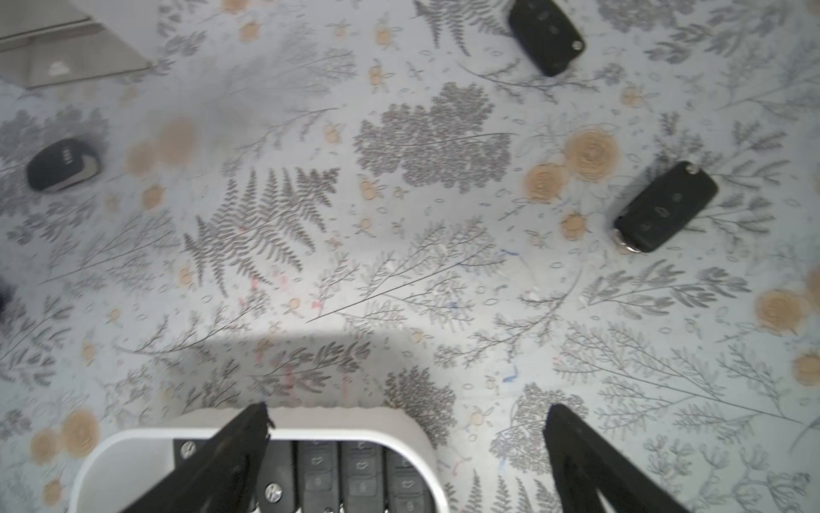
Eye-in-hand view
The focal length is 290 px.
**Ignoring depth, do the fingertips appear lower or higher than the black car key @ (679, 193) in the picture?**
lower

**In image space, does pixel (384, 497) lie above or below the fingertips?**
below

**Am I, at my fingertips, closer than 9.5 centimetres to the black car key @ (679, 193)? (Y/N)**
N

